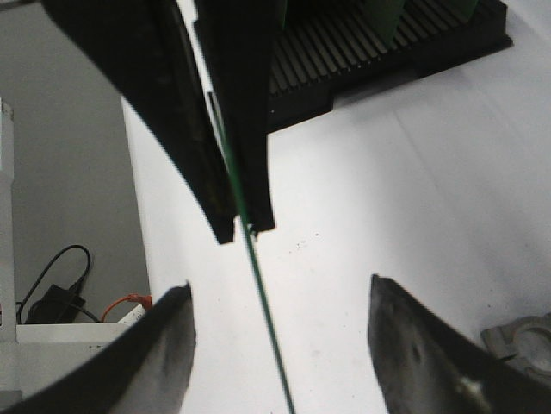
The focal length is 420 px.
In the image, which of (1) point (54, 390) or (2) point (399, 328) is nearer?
(1) point (54, 390)

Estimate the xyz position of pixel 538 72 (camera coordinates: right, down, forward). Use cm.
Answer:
(23.2, -10.9, 37.3)

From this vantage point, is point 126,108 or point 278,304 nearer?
point 278,304

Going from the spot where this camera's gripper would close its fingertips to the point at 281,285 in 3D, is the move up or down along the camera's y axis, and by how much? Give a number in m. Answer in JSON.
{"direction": "down", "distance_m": 0.035}

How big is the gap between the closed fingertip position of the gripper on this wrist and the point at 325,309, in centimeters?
19.8

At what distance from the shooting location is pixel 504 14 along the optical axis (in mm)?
370

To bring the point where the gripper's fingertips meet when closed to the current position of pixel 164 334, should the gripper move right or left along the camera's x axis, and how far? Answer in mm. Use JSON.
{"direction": "left", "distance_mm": 26}

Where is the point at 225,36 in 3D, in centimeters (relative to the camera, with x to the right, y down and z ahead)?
(-1.0, -3.5, 9.2)

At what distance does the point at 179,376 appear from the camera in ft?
0.324

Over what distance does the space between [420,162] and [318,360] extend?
177 millimetres

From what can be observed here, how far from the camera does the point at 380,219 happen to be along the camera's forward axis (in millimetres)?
332

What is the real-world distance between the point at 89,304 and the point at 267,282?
957mm

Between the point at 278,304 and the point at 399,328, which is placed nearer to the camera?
the point at 399,328

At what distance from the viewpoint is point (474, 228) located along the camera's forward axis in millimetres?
314

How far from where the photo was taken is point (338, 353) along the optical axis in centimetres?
28.9

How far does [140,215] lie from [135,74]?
11.80 inches

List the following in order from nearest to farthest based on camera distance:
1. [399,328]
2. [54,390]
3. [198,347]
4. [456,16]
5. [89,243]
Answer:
[54,390]
[399,328]
[198,347]
[456,16]
[89,243]

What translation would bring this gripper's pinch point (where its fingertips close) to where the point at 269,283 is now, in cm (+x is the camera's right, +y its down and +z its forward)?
(-0.5, 3.4, 20.7)

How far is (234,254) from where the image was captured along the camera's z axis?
1.116ft

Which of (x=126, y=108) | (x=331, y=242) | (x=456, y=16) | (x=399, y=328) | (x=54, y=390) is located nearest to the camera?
(x=54, y=390)

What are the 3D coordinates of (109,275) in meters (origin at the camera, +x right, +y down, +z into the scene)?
(-0.439, 0.210, 1.147)

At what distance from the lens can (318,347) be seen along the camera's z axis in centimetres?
29.4

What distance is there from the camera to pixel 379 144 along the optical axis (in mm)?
367

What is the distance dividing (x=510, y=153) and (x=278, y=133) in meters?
0.192

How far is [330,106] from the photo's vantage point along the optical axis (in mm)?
394

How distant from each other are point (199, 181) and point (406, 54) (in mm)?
323

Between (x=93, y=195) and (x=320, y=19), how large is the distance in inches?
41.04
